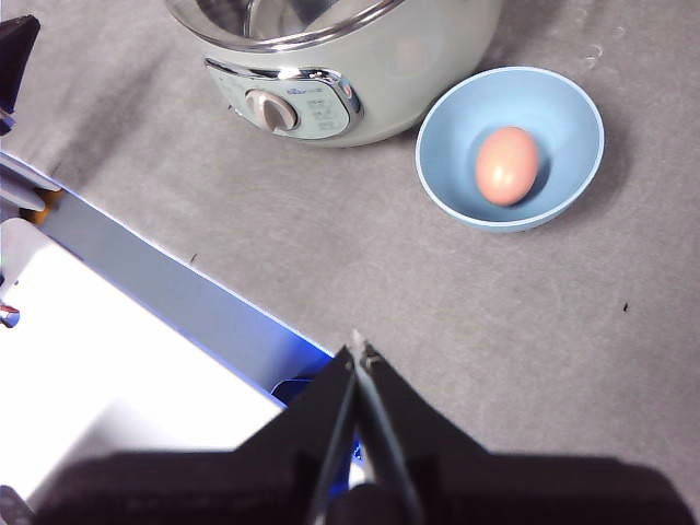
Query: With a barrier placed midway between the egg at (506, 161) and the lid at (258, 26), which side of it in the image, left or right, would the arm reach to grab the lid?
Result: left
Query: To approach the egg at (506, 161) from the side away from the lid, do I come in from the left or right, in the camera view?
Result: right
Query: Reading the image from its top edge downward, does the lid come after the egg at (506, 161)?
Result: no
